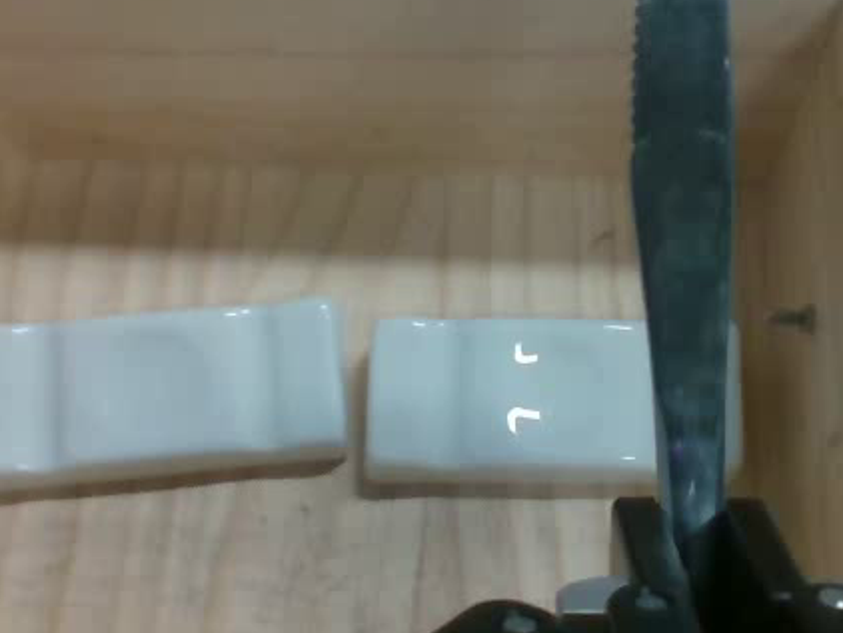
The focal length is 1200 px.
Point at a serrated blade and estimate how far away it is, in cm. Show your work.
Position in the image: (684, 156)
Edge pixels: (636, 222), (732, 222)
Span in the image = 732 - 636 = 96 px
Physical span ≈ 1.4 cm
Depth = focal length * physical span / span in the image = 1200 * 1.4 / 96 = 17.5 cm
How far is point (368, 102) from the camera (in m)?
0.34
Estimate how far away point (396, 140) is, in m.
0.36
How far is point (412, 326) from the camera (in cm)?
33.5
